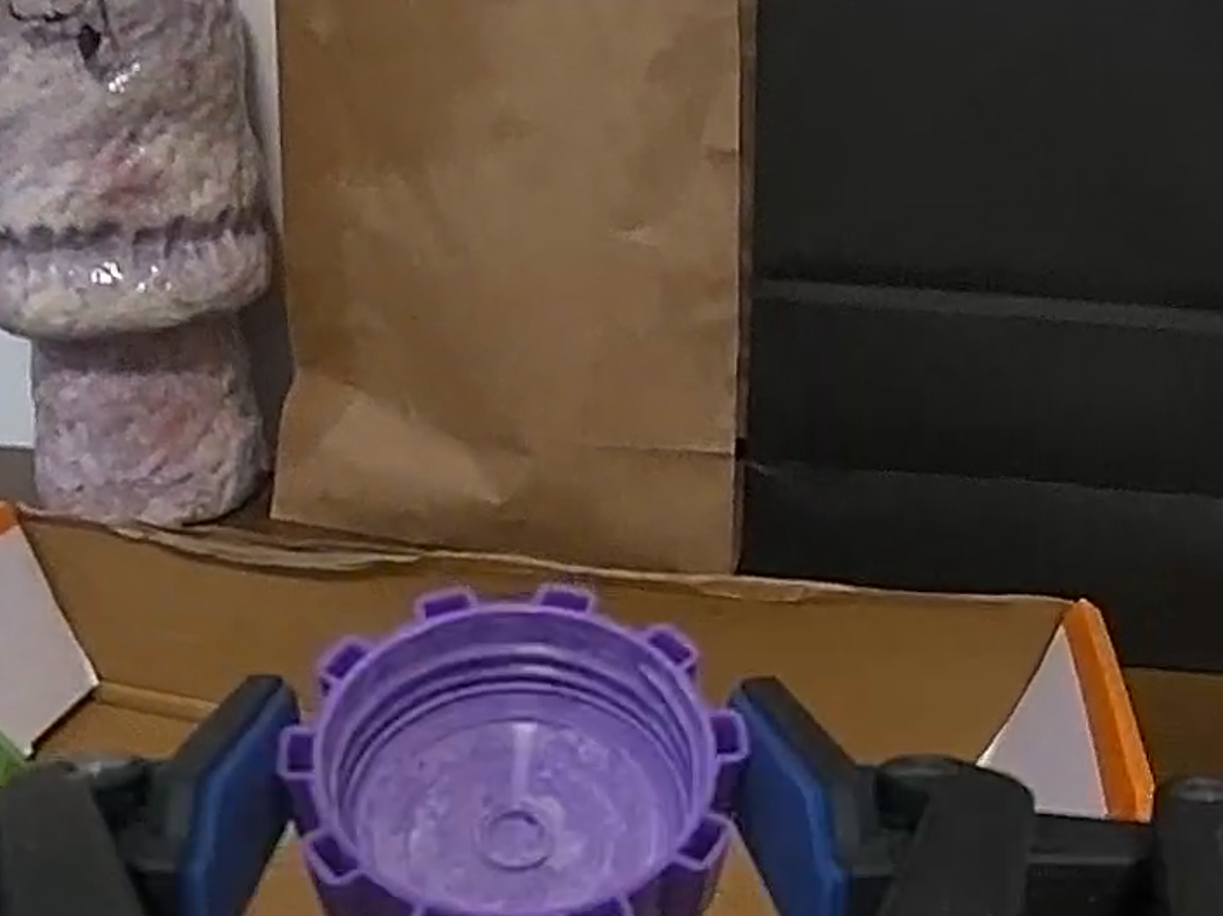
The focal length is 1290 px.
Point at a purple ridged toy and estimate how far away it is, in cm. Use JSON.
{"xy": [513, 781], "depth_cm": 14.0}
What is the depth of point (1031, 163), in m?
0.385
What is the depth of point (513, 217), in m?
0.490
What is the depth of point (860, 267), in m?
0.412
